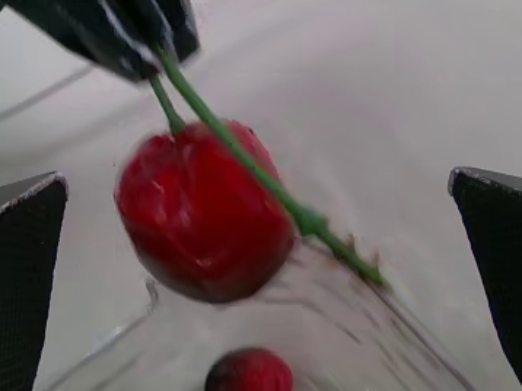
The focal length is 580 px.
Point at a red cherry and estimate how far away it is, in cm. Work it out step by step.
Pixel: (210, 231)
Edges: (135, 153), (261, 286)
Span in pixels = sqrt((261 - 135)**2 + (286 - 153)**2) = 183 px
Physical span ~ 3.0 cm
Depth = focal length * physical span / span in pixels = 580 * 3.0 / 183 = 9.5 cm
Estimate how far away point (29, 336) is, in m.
0.079
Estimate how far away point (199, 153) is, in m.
0.089
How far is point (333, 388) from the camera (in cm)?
20.0
